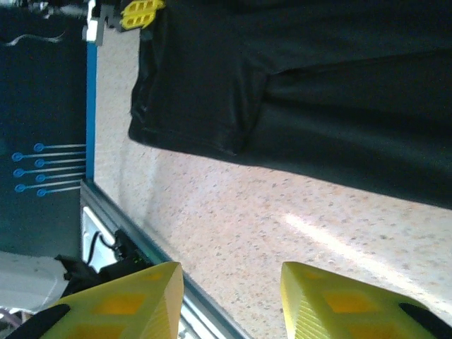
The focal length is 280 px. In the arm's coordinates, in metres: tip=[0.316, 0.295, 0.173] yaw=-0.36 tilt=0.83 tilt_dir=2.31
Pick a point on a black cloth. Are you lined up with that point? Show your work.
Black cloth: at (332, 91)
Going straight down, the gripper lands at: (379, 199)
Gap right in the picture ≈ -0.033 m
Gap up in the picture ≈ 0.083 m
Picture right, in the arm's axes = (cos(yaw), sin(yaw)) = (cos(-0.36), sin(-0.36)) = (0.936, -0.352)
Picture up, in the arm's axes = (-sin(yaw), cos(yaw)) = (0.352, 0.936)
Move = gap right × picture right + gap up × picture up = -0.033 × (0.936, -0.352) + 0.083 × (0.352, 0.936) = (-0.002, 0.089) m
Target = tip + move = (0.316, 0.295) + (-0.002, 0.089) = (0.314, 0.384) m
Length of the move = √((-0.002)² + 0.089²) = 0.089 m
Lined up (within 0.02 m)? 0.089 ≥ 0.02, so no
